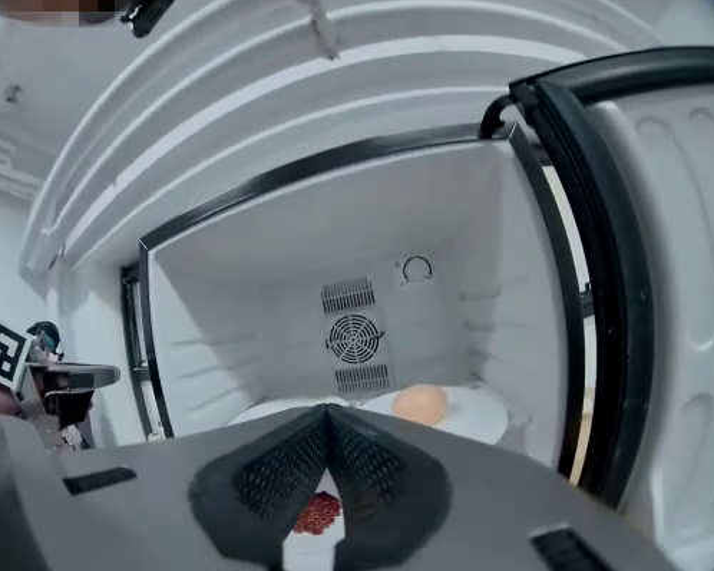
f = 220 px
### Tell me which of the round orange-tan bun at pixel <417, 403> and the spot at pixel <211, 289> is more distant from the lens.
spot at pixel <211, 289>

